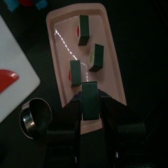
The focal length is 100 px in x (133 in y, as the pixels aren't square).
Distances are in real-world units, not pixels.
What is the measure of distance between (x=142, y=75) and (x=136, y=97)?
0.048 meters

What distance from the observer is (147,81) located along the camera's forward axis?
10.88 inches

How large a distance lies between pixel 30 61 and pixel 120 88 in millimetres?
211

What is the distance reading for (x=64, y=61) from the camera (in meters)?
0.233

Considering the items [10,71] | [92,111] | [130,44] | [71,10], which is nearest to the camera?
[92,111]

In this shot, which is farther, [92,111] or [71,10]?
[71,10]

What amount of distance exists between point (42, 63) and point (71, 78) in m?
0.075

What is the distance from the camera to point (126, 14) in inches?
11.04

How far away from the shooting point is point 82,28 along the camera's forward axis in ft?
0.688

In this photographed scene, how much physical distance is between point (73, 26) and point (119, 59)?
12.8cm

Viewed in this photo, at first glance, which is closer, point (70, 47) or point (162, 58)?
point (70, 47)

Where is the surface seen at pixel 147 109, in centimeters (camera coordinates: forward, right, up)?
(27.0, 16.8, -5.0)

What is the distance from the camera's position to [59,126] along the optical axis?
0.073 m

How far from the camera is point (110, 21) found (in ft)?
0.878

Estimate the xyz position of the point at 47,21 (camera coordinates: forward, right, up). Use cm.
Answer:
(22.2, -8.1, 10.2)

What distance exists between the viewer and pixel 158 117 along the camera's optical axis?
10.82 inches

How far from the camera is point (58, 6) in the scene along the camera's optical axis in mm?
241
